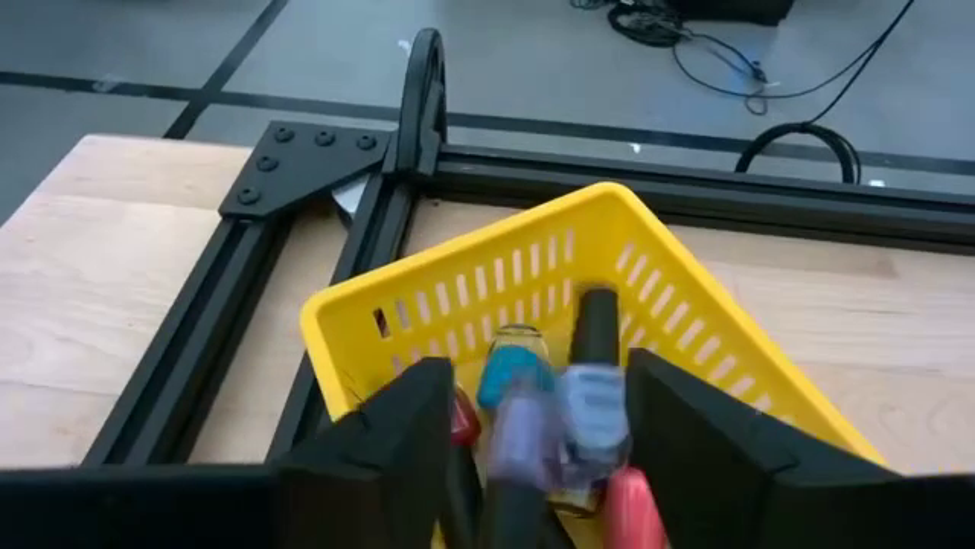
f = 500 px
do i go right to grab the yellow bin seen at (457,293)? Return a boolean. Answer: false
